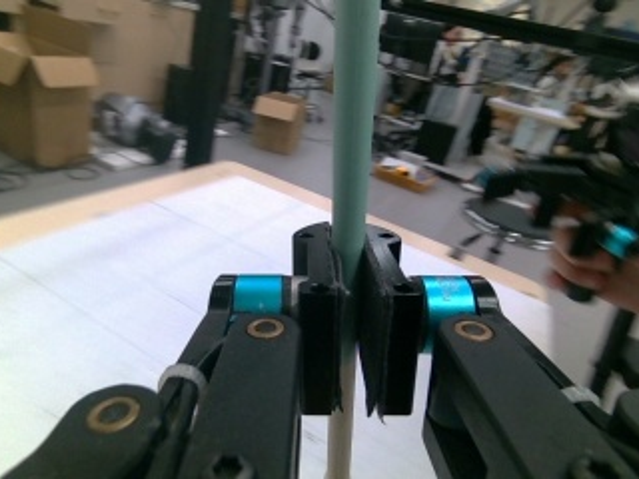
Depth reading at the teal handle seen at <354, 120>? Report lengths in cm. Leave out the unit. 8
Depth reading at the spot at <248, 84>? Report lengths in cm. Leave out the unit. 386
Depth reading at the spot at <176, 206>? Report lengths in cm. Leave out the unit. 57
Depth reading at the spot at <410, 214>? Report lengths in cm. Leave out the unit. 259
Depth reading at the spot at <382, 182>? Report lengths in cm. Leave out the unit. 303
